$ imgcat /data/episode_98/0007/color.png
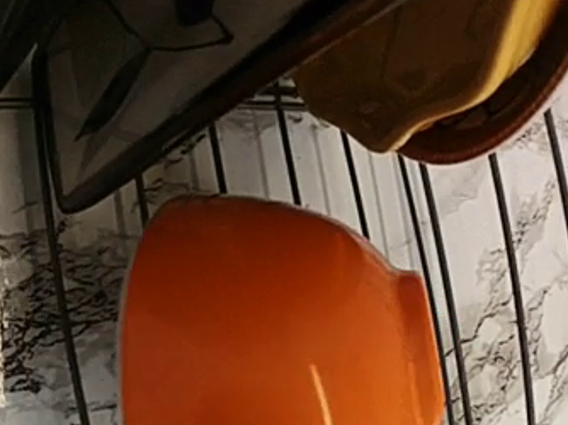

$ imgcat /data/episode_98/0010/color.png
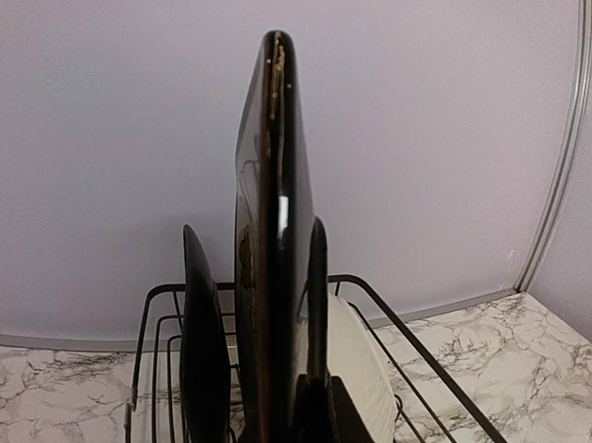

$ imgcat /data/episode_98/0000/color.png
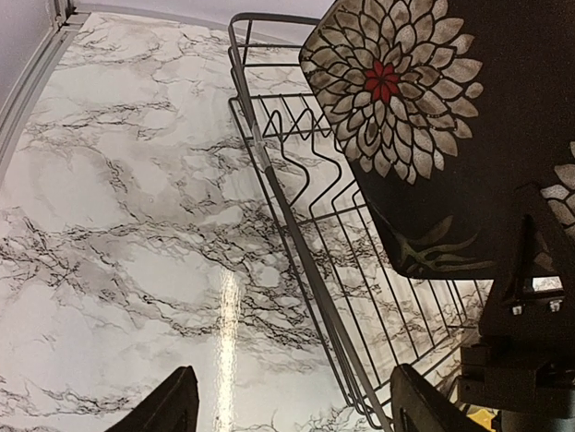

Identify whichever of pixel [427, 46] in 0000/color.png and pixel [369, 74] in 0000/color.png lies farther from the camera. Between pixel [427, 46] in 0000/color.png and pixel [369, 74] in 0000/color.png, the object deeper in the scene is pixel [369, 74] in 0000/color.png.
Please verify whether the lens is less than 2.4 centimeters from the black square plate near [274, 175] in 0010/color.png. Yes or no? No
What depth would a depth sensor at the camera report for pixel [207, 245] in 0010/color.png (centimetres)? Seen from the camera, pixel [207, 245] in 0010/color.png lies at a depth of 36.6 centimeters.
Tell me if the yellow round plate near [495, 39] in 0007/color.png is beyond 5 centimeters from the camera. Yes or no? Yes
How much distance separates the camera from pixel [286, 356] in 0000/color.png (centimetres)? Seen from the camera, pixel [286, 356] in 0000/color.png lies at a depth of 28.1 centimeters.
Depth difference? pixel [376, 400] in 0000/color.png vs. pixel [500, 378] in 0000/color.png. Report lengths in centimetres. Measured from the camera, pixel [376, 400] in 0000/color.png sits behind pixel [500, 378] in 0000/color.png by 8.7 centimeters.
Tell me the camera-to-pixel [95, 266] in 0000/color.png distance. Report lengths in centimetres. Seen from the camera, pixel [95, 266] in 0000/color.png lies at a depth of 24.5 centimeters.
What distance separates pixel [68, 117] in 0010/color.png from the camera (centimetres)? Along the camera's viewing axis, pixel [68, 117] in 0010/color.png is 25.5 centimeters out.
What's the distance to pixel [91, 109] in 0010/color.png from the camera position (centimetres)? From the lens, pixel [91, 109] in 0010/color.png is about 26.1 centimeters away.
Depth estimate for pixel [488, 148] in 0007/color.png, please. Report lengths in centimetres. The depth of pixel [488, 148] in 0007/color.png is 13.9 centimeters.
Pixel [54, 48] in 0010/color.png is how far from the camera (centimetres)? The estimated depth of pixel [54, 48] in 0010/color.png from the camera is 21.9 centimeters.
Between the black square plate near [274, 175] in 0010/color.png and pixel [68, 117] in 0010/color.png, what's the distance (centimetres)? Going straight from the black square plate near [274, 175] in 0010/color.png to pixel [68, 117] in 0010/color.png covers 33.3 centimeters.
